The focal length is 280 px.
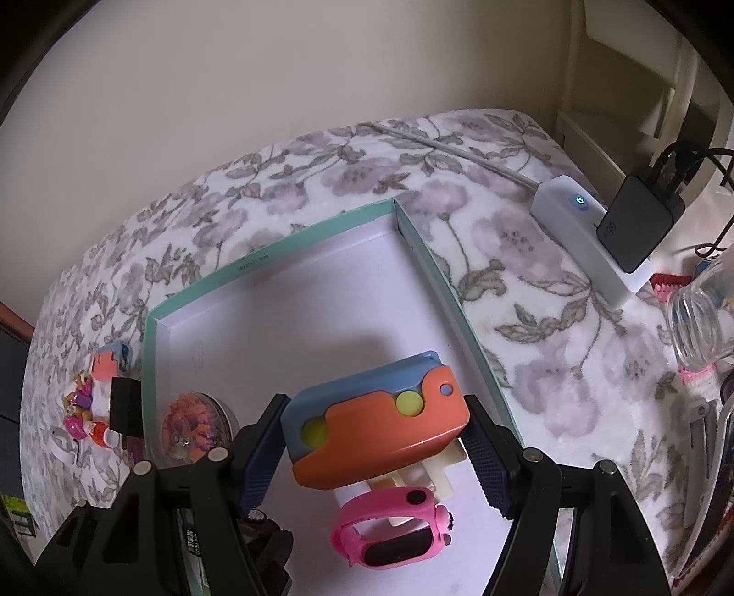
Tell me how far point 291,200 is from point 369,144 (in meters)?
0.115

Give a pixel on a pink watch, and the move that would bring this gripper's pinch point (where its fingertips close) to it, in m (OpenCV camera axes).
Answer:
(393,534), offset (0.011, 0.082, -0.003)

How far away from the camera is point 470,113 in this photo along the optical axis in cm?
28.4

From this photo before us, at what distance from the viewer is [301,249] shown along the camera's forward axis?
202 millimetres

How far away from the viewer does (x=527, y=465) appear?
0.066 metres

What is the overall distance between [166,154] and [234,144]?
0.407 ft

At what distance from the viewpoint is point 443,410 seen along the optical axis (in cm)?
9.9

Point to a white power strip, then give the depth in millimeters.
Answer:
(592, 240), 154 millimeters

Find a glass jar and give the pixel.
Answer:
(702, 317)

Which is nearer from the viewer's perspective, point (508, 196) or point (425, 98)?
point (508, 196)

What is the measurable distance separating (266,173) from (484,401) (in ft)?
1.063

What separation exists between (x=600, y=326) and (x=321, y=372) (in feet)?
0.654

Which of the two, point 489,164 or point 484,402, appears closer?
point 484,402

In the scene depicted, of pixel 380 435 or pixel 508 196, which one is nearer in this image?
pixel 380 435

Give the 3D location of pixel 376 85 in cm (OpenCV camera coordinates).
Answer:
(0.6, -31.3, 27.5)

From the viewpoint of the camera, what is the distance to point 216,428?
0.470 ft

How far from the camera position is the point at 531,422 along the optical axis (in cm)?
14.2

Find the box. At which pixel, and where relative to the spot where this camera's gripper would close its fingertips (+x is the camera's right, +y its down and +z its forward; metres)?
(275,250), offset (-0.072, -0.090, 0.066)

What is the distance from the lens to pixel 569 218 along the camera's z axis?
6.54 inches

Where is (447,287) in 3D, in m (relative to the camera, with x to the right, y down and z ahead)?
(0.042, -0.020, 0.153)

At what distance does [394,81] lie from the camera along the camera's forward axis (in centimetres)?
27.1
